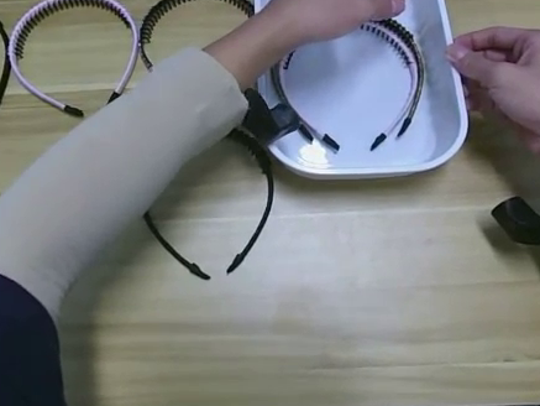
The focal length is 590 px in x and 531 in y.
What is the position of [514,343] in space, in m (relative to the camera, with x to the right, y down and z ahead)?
(0.188, 0.116, 0.490)

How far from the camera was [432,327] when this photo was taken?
0.50m

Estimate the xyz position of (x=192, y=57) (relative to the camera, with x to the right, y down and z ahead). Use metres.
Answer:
(-0.051, -0.105, 0.374)

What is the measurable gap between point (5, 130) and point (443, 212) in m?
0.41

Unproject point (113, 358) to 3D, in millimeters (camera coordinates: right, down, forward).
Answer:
(-122, 130, 488)

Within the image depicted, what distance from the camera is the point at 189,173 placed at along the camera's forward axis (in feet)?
1.75

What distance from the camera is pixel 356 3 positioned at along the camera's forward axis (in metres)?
0.43

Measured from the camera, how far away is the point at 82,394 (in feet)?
1.58

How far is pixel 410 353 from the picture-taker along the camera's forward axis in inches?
19.29

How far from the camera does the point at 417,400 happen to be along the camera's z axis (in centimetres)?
48.4

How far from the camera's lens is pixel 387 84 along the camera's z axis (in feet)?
1.77

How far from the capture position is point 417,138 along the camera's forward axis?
521 mm

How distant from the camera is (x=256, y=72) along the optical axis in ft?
1.31

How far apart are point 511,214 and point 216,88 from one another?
250 millimetres
